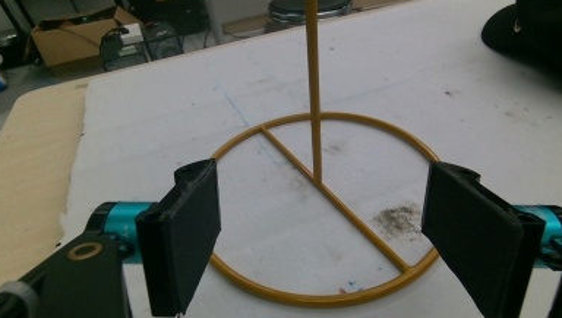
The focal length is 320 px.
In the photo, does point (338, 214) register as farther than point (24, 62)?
No

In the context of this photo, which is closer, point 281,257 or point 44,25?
point 281,257

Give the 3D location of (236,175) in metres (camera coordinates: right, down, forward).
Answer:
(-0.031, 0.011, 0.225)

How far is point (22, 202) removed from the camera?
25.4cm

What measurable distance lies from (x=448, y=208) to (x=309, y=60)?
0.094 m

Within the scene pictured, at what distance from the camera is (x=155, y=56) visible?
155.1 cm

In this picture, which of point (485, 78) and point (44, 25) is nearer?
point (485, 78)

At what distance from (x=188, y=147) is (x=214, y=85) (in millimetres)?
107

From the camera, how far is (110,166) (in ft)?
0.819

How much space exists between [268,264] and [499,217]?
0.119 metres

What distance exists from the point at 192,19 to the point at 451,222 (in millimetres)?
2761

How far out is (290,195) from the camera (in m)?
0.204

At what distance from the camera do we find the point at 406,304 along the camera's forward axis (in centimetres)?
14.2

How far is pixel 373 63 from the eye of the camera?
13.53 inches

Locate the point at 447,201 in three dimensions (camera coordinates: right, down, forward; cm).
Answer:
(4.9, 1.3, 9.2)

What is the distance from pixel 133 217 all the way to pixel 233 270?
0.095m

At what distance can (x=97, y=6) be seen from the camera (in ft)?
8.739

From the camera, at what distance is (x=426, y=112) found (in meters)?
0.262

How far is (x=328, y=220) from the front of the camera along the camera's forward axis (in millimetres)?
184

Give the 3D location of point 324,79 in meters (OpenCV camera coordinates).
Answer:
(0.045, -0.081, 0.327)

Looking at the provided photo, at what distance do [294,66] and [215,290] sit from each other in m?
0.265

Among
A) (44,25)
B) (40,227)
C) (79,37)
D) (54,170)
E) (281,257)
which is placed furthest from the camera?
(44,25)

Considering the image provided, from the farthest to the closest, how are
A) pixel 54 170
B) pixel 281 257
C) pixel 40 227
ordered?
1. pixel 54 170
2. pixel 40 227
3. pixel 281 257
